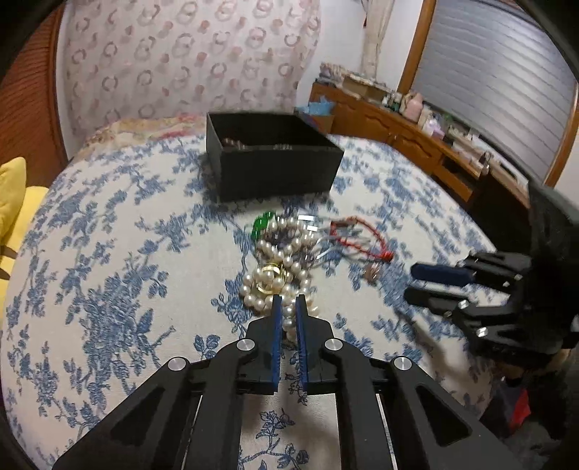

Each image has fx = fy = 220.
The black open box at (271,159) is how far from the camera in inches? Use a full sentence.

The distance from the camera to the black open box at (271,159) is 7.5 inches.

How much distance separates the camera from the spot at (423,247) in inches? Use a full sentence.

Looking through the camera, the spot at (423,247) is about 8.9 inches away.

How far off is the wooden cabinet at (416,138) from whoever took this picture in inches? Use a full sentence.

The camera is separated from the wooden cabinet at (416,138) by 44.9 inches.

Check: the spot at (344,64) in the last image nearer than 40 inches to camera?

no

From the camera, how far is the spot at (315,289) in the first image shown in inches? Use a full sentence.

The distance from the camera to the spot at (315,289) in the first image shown is 6.4 inches.

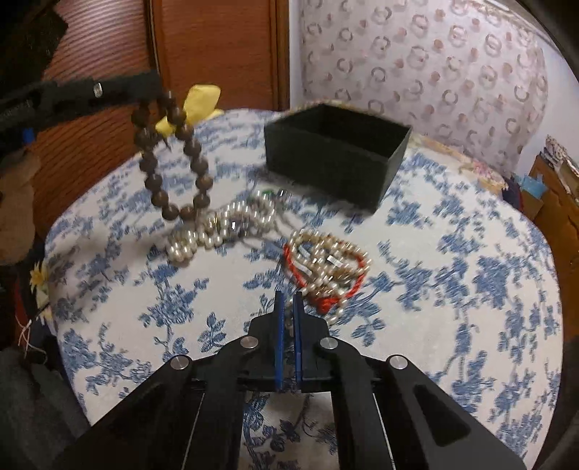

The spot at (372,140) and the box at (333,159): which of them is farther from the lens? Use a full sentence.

Comparing the box at (333,159) and the spot at (372,140), the more distant object is the spot at (372,140).

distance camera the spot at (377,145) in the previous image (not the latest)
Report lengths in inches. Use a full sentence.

From the lens, the spot at (377,145) in the previous image (not the latest) is about 17.8 inches away.

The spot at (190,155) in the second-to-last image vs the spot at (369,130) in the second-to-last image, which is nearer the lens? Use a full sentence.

Between the spot at (190,155) in the second-to-last image and the spot at (369,130) in the second-to-last image, the one closer to the camera is the spot at (190,155) in the second-to-last image.

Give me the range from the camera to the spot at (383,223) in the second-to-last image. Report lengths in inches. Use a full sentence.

From where the picture was taken, the spot at (383,223) in the second-to-last image is about 9.4 inches away.

